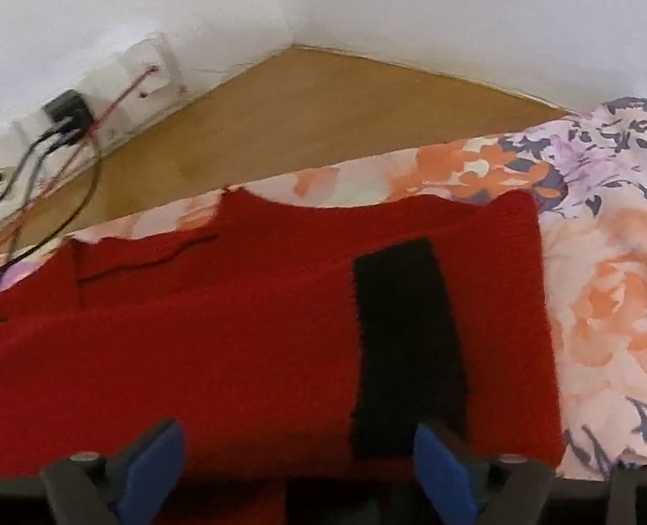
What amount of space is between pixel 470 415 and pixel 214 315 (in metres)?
0.15

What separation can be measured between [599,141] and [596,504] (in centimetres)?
29.3

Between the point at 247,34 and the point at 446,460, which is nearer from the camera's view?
the point at 446,460

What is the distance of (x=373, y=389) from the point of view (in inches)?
8.06

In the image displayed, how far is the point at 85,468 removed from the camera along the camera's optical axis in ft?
0.29

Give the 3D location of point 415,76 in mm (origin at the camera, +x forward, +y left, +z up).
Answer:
(502, -89, 179)

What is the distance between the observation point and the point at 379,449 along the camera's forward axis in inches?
7.52

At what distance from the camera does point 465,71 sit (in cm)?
46.2

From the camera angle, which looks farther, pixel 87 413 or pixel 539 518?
pixel 87 413

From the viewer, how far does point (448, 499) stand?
0.10m

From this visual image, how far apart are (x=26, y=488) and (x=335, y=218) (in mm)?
273

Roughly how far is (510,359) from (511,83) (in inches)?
11.94

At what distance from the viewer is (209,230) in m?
0.36

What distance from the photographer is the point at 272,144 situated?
476 mm

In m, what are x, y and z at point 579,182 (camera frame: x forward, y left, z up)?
(0.304, -0.154, 0.051)

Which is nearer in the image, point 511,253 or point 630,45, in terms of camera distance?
point 511,253

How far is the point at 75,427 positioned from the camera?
0.24 m
